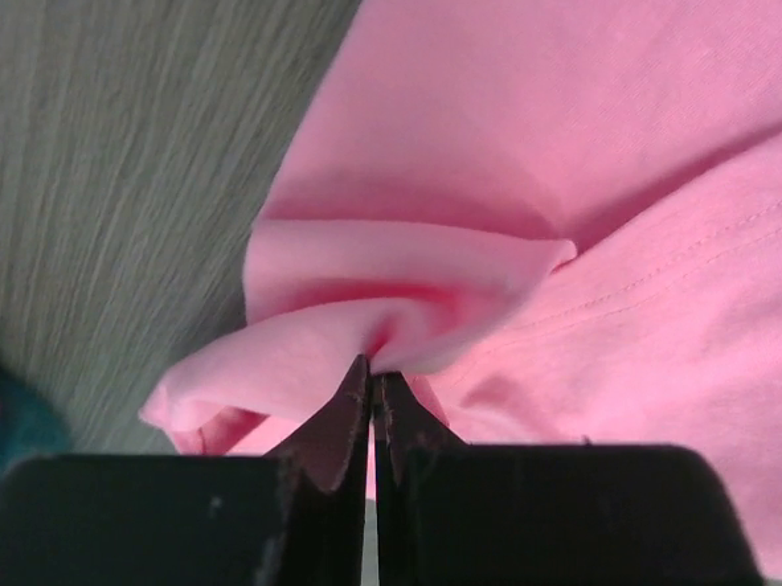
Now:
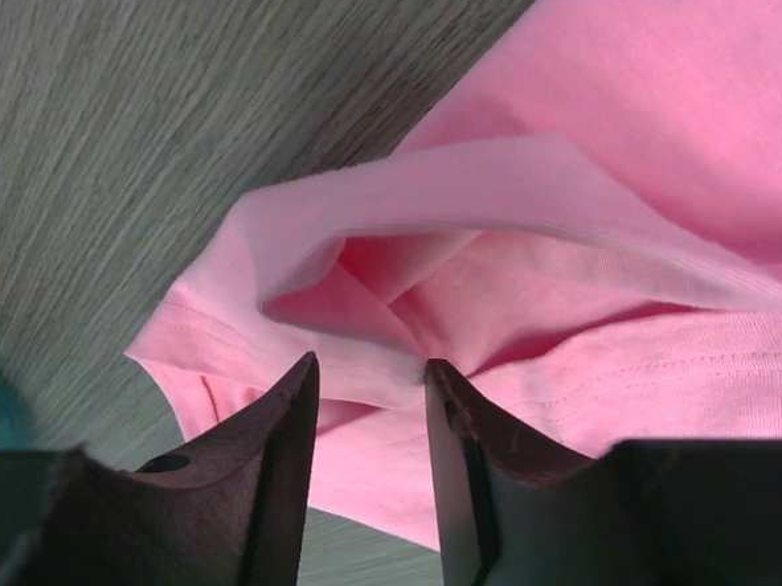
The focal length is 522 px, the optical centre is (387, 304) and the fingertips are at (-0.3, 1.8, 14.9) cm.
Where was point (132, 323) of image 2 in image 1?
[126, 331]
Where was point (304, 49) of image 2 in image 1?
[197, 92]
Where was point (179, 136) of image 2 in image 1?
[124, 173]
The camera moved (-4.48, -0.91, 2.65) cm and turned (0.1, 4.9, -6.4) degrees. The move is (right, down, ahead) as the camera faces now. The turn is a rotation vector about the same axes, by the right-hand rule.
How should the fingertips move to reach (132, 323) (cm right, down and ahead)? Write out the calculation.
Match in image 1: (126, 331)
Lens distortion: small
Corrected for the turn = (126, 331) rotated by (-0.1, -4.9, 6.4) degrees = (66, 300)
Parallax in x = 66 - 132 = -66 px
Pixels from centre = 66 - 387 = -321 px
Depth = (focal length × move right - pixels from centre × move ahead) / parallax = (522 × (-4.48) - (-321) × 2.65) / (-66) = (-2338.56 - (-850.65)) / (-66) = -1487.91 / (-66) = 22.5 cm
Right of the camera = (x - centre x) × depth / focal length = (132 - 387) × 22.5 / 522 = -11.0 cm
Down from the camera = (y - centre y) × depth / focal length = (323 - 304) × 22.5 / 522 = 0.8 cm
Offset = (right, down, depth) - fingertips = (-11.0, 0.8, 22.5) - (-0.3, 1.8, 14.9) = (-10.7, -1.0, 7.6) cm
Is that point where the fingertips would close? no
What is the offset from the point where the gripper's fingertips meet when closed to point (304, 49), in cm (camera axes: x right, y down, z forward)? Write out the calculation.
Match in image 1: (197, 92)
Lens distortion: small
Corrected for the turn = (197, 92) rotated by (-0.1, -4.9, 6.4) degrees = (171, 63)
Parallax in x = 171 - 304 = -133 px
Pixels from centre = 171 - 387 = -216 px
Depth = (focal length × move right - pixels from centre × move ahead) / parallax = (522 × (-4.48) - (-216) × 2.65) / (-133) = (-2338.56 - (-572.4)) / (-133) = -1766.16 / (-133) = 13.3 cm
Right of the camera = (x - centre x) × depth / focal length = (304 - 387) × 13.3 / 522 = -2.1 cm
Down from the camera = (y - centre y) × depth / focal length = (49 - 304) × 13.3 / 522 = -6.5 cm
Offset = (right, down, depth) - fingertips = (-2.1, -6.5, 13.3) - (-0.3, 1.8, 14.9) = (-1.8, -8.3, -1.6) cm
Is that point where the fingertips would close? no
